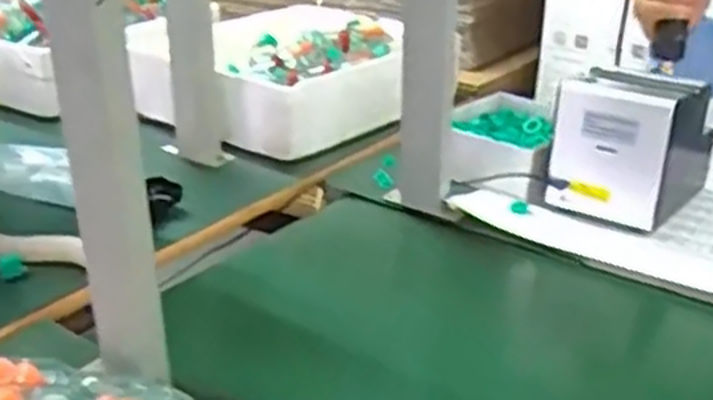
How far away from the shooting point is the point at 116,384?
0.60m

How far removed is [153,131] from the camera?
3.847 ft

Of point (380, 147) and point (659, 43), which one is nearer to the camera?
point (659, 43)

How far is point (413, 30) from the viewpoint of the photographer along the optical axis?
34.74 inches

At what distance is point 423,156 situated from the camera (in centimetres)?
93.3

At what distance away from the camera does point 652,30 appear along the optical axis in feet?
3.33

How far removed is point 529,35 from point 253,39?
33.75 inches

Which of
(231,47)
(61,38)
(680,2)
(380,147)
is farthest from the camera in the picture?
(231,47)

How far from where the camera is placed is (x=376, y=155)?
1.10m

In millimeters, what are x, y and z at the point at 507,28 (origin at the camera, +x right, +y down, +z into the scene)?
(331, -376, 1935)

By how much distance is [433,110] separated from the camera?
2.998 ft

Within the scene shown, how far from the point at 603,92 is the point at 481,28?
3.422 ft

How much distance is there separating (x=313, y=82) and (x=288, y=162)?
108 millimetres

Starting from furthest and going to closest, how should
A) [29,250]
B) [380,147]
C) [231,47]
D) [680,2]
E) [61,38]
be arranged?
[231,47]
[380,147]
[680,2]
[29,250]
[61,38]

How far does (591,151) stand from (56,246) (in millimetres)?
565

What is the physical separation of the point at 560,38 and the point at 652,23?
906 millimetres

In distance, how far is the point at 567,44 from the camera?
6.246ft

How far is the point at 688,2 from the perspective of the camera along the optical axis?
100.1 cm

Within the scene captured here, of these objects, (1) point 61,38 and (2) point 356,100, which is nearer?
(1) point 61,38

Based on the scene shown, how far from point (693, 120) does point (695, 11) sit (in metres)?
0.16

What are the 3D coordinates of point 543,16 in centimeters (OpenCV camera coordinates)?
(40.4, -39.7, 190.9)

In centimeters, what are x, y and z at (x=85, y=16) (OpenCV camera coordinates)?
(-16.0, -10.8, 51.6)
